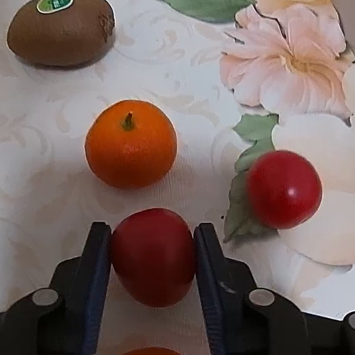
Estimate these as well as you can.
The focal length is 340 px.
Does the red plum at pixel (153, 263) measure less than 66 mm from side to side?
yes

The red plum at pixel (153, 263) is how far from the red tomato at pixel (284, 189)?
56 mm

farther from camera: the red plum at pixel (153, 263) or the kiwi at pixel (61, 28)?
the kiwi

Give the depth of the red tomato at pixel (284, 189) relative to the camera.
120 mm

